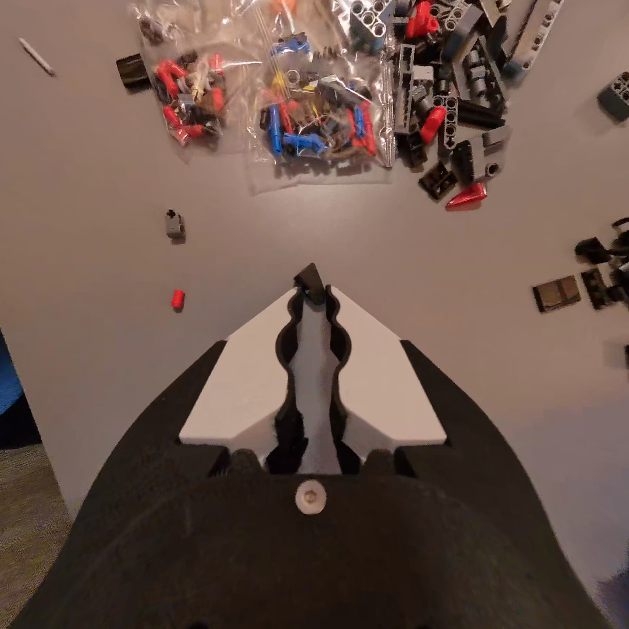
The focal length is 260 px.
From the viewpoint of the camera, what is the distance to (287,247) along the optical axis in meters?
0.157

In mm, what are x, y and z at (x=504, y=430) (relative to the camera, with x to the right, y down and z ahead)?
(113, 69, 157)

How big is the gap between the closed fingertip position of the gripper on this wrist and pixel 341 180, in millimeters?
68

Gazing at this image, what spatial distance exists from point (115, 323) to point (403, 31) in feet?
0.800

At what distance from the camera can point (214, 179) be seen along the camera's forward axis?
15.7cm

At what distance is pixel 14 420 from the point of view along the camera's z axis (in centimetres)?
24.8

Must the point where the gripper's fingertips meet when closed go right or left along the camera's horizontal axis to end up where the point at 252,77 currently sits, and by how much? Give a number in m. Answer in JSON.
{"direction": "left", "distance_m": 0.037}

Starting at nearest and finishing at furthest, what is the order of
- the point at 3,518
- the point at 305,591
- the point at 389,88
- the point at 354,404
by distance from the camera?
the point at 305,591 → the point at 354,404 → the point at 389,88 → the point at 3,518

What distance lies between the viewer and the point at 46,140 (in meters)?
0.154

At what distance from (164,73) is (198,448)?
19.1cm

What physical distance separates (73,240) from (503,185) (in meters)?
0.258

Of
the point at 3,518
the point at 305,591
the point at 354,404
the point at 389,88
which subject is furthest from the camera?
the point at 3,518

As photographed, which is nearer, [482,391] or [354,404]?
[354,404]

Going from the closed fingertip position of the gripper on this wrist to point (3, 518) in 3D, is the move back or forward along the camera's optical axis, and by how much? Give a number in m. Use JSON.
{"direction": "forward", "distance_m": 0.715}

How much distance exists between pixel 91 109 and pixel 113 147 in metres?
0.025

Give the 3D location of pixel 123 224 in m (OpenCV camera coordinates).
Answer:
(-0.112, -0.052, 0.154)

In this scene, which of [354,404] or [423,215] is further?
[423,215]

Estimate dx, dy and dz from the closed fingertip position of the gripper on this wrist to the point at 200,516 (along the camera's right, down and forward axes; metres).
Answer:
(-0.021, 0.050, -0.106)

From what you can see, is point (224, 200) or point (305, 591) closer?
point (305, 591)

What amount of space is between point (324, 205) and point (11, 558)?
1.506 meters

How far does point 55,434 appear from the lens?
0.492ft

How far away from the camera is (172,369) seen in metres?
0.153

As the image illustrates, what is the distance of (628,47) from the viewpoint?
0.164 meters

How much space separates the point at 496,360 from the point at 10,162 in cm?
30.7

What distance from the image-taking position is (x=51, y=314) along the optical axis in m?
0.152

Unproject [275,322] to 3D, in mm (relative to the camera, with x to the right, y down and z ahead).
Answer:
(-15, 3, 102)

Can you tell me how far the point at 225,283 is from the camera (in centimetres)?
15.6
